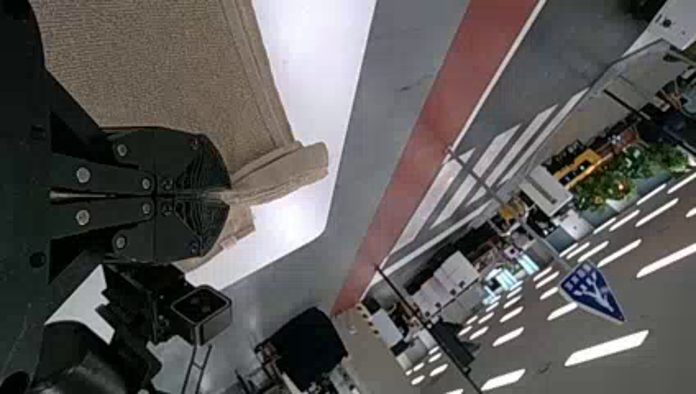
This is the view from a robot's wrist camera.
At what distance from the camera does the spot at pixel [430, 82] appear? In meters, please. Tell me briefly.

The depth is 2.41 m.

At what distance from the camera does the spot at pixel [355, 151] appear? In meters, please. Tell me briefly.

The depth is 2.49 m.

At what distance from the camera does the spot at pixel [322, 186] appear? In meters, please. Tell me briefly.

The depth is 0.75 m.

